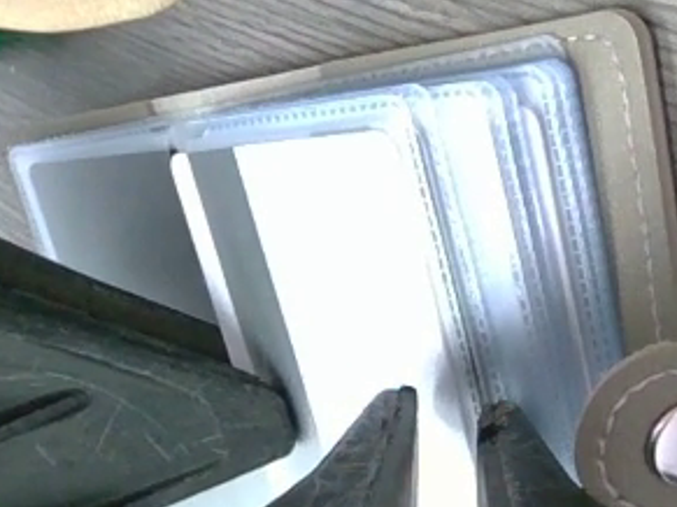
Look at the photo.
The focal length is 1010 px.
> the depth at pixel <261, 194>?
About 169 millimetres.
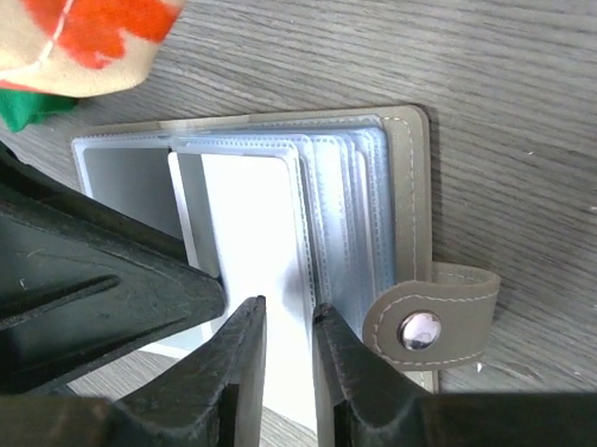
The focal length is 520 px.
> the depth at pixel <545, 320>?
About 125 millimetres.
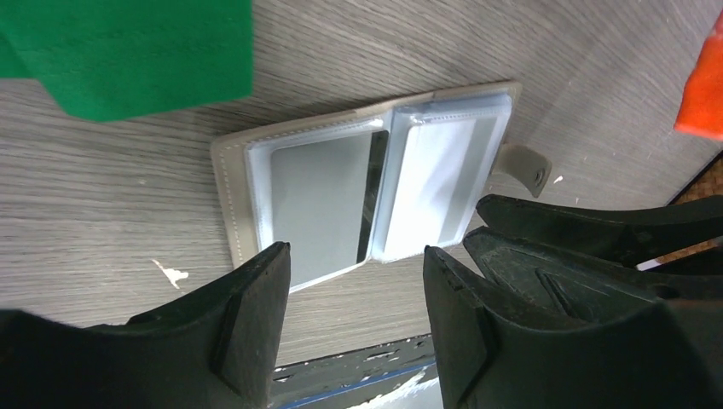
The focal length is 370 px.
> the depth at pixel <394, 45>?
About 147 millimetres.
